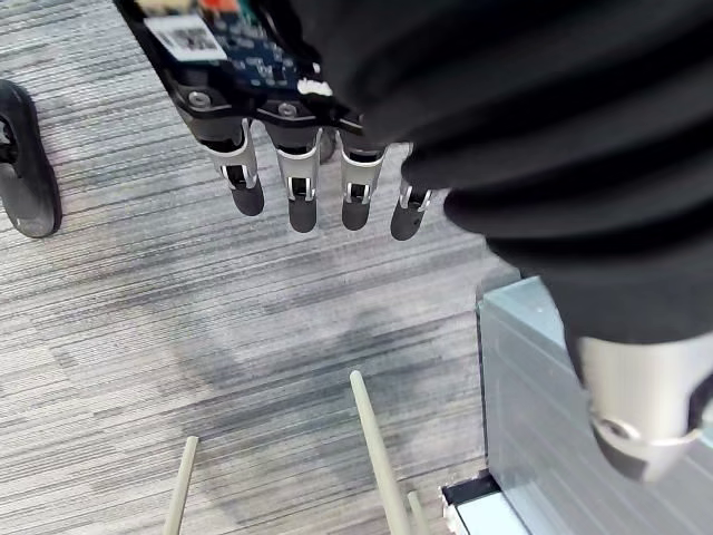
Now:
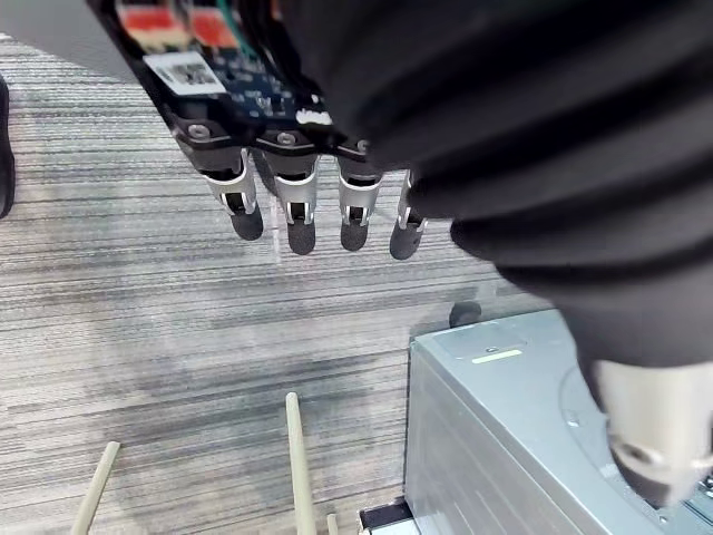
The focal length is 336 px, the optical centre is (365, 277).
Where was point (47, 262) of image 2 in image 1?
[103, 269]
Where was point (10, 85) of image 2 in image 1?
[35, 96]
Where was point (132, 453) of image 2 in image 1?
[210, 445]
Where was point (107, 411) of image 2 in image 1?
[182, 408]
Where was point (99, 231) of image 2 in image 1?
[145, 230]
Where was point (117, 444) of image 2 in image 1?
[196, 438]
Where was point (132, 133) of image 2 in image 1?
[157, 122]
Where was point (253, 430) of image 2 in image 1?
[322, 413]
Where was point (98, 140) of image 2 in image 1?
[127, 137]
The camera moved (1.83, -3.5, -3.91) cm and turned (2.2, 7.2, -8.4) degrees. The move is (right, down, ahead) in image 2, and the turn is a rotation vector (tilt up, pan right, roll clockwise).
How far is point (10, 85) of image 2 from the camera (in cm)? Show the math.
Same point in image 1: (35, 96)
Lens distortion: too large to triangulate
Estimated depth ≈ 41.5 cm
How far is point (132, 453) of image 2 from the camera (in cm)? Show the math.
Same point in image 1: (210, 445)
Lens distortion: small
Without the rotation = (210, 445) rotated by (-2.2, -7.2, 8.4) degrees = (125, 445)
Shift in y = 445 - 453 = -8 px, too small to triangulate
Estimated depth ≈ 67.6 cm
